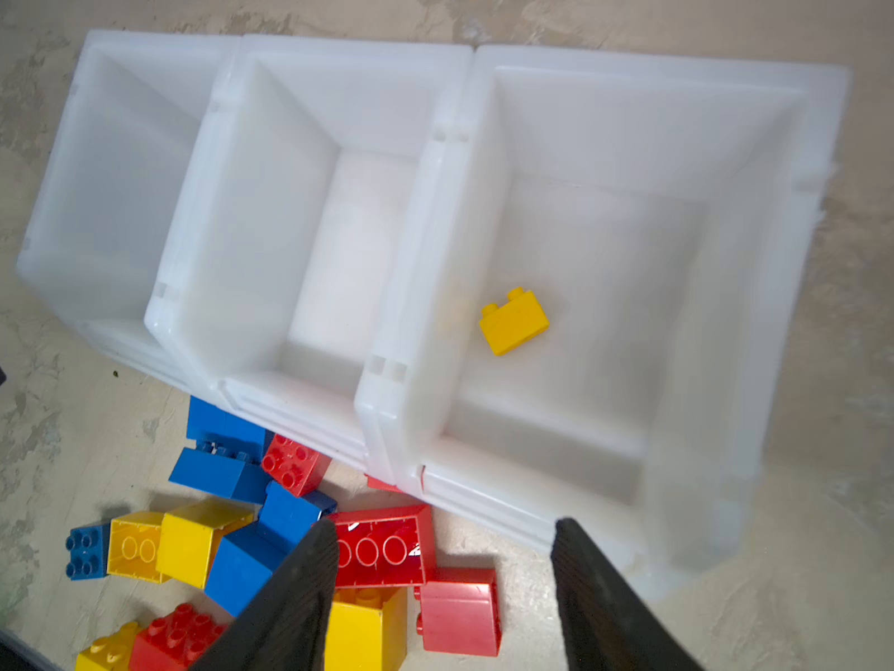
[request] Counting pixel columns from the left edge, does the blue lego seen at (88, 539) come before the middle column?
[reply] Yes.
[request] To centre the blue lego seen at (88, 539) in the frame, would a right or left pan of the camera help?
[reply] Left.
